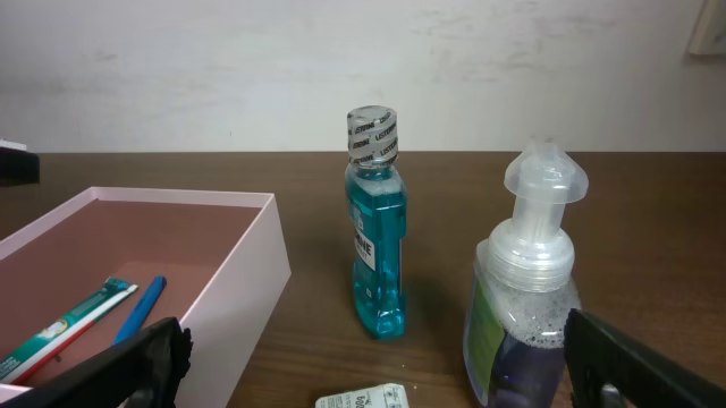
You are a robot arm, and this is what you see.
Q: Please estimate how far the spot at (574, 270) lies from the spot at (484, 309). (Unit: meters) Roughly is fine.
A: approx. 0.21 m
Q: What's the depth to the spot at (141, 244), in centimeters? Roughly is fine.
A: approx. 38 cm
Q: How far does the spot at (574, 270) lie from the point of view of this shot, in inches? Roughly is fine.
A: approx. 14 in
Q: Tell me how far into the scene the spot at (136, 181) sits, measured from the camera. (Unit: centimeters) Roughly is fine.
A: approx. 58 cm
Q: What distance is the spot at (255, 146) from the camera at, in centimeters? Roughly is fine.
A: approx. 66 cm
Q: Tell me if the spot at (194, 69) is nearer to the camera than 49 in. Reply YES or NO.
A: YES
